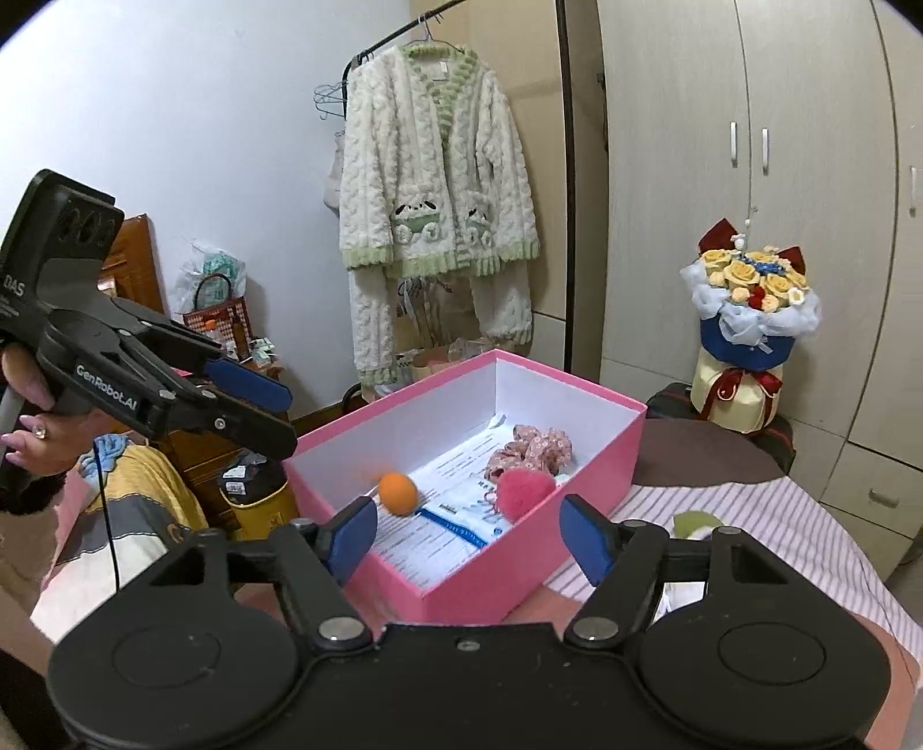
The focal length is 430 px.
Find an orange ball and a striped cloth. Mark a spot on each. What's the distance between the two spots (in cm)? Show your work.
Orange ball: pixel (398, 493), depth ≈ 41.6 cm
Striped cloth: pixel (777, 514), depth ≈ 39.3 cm
Gap across the image ≈ 42.9 cm
Depth gap = 41.6 - 39.3 = 2.3 cm
Straight-line distance = sqrt(gap across the image^2 + depth gap^2) = sqrt(42.9^2 + 2.3^2) = 43.0 cm
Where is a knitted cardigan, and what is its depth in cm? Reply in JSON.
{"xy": [434, 191], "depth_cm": 97.0}
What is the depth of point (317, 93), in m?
1.10
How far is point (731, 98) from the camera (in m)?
0.60
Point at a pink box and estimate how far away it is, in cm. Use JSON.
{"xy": [408, 428], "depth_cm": 45.9}
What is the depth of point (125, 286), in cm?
104.1
